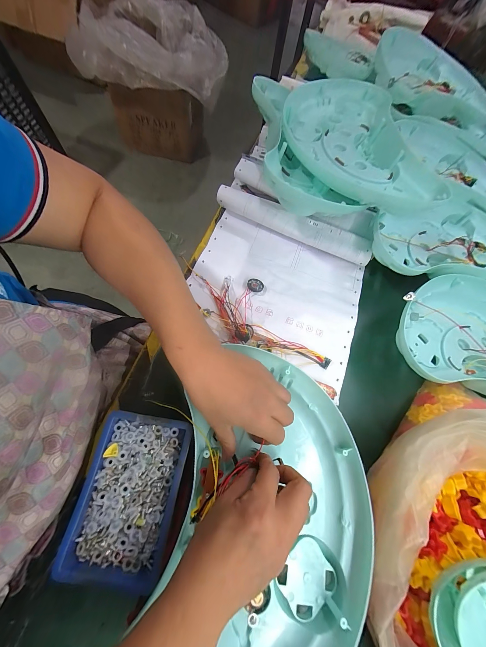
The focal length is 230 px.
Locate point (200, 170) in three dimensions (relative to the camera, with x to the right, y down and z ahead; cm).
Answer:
(-27.1, -98.9, 149.3)

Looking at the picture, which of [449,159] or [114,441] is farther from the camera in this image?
[449,159]

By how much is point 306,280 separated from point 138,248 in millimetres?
278

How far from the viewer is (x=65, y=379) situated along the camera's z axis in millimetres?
220

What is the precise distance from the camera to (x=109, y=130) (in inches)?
56.46

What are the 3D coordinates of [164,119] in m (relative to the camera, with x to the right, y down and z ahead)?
(-0.436, -1.134, 1.289)

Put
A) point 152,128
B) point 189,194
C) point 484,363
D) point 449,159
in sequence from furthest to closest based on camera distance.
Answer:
point 189,194 → point 152,128 → point 449,159 → point 484,363

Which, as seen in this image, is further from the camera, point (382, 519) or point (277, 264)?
point (277, 264)

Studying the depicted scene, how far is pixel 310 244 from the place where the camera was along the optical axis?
1.359 ft

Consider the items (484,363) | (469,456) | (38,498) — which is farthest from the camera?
(484,363)

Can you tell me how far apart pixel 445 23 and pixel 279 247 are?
0.995m

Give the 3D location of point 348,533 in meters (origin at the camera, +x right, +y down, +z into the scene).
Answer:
(0.115, 0.228, 0.252)

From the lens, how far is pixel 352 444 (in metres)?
0.270

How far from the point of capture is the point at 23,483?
0.196m

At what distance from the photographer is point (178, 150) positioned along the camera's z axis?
4.671 feet

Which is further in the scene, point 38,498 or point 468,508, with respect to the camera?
point 468,508

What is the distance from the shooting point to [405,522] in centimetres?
23.2

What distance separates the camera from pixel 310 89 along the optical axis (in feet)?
1.410

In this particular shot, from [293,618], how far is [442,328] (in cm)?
41.0

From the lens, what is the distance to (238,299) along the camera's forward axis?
0.379 m

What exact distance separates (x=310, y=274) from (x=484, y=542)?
389 mm

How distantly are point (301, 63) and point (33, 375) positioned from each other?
1.010 m

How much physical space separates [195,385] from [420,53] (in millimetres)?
820
